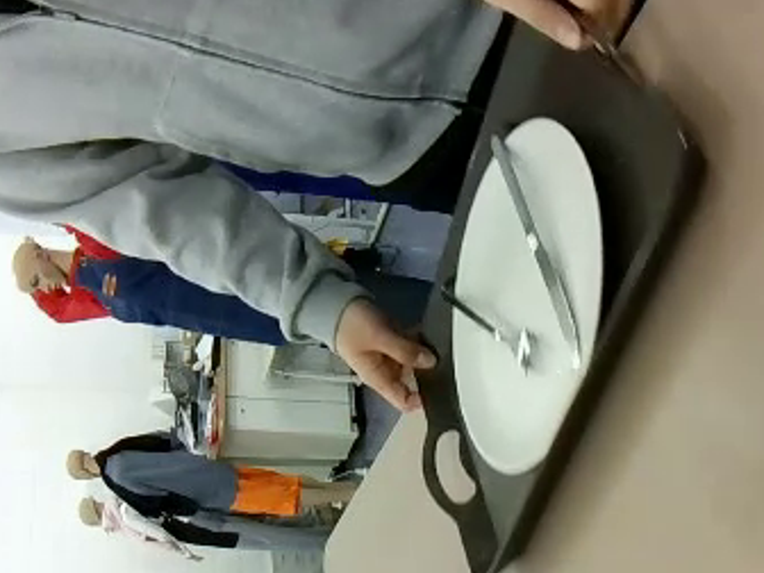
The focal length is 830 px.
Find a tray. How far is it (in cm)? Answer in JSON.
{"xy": [646, 171], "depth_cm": 44.6}
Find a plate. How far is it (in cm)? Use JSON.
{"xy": [510, 405], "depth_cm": 59.7}
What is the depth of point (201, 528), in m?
4.535
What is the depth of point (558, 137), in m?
0.505
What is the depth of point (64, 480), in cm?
489.8
